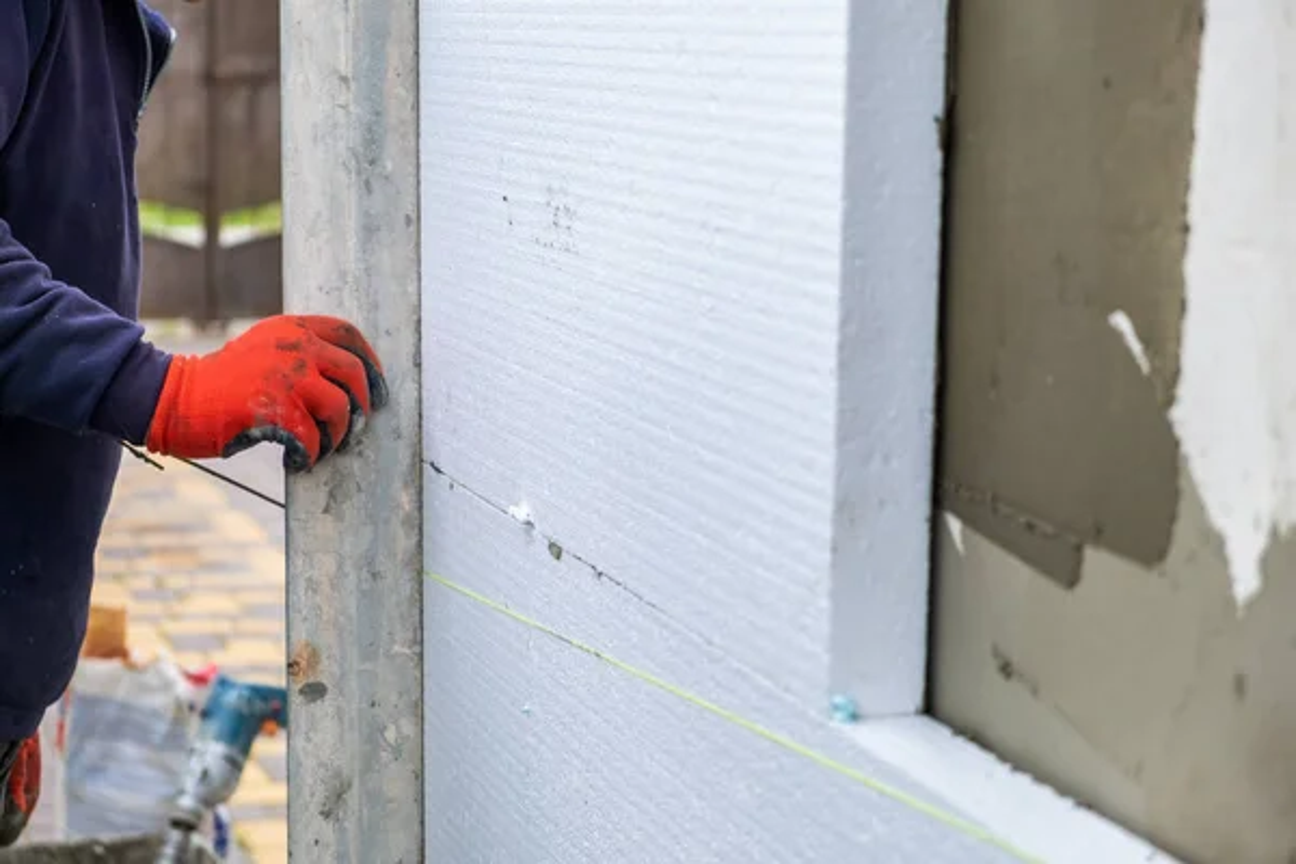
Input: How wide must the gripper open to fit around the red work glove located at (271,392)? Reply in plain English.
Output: Roughly 0.10 metres.
